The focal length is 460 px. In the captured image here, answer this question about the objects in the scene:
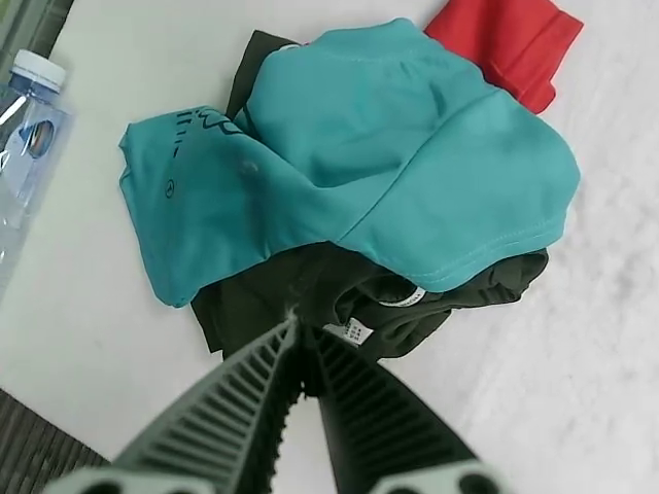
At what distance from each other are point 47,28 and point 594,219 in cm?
42.8

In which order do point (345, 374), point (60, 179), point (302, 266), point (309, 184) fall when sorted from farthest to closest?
point (60, 179)
point (302, 266)
point (309, 184)
point (345, 374)

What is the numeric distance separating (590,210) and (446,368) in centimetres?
12.3

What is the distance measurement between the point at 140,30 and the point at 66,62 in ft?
0.226

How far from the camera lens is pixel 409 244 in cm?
21.7

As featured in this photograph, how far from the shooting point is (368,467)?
0.082 m

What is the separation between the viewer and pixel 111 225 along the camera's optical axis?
0.345m

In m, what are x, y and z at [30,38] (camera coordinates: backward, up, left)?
(-0.378, 0.171, 0.245)

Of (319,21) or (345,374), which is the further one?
(319,21)

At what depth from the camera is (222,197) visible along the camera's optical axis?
0.249m

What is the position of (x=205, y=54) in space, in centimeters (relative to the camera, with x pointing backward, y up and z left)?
(-33.7, 14.0, 9.0)

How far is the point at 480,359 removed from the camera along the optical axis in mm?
274

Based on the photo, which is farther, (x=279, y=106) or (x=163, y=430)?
(x=279, y=106)

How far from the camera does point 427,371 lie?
0.281 m

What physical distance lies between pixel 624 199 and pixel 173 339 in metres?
0.295

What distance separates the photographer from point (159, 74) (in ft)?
1.133

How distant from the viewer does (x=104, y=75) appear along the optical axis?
35.7 cm

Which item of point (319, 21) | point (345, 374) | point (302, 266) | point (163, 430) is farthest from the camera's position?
point (319, 21)

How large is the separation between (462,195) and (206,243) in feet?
0.457

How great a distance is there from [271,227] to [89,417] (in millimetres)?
221

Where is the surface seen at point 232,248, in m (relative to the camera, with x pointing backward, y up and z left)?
(-0.254, -0.001, 0.054)

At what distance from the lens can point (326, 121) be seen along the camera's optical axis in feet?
0.796
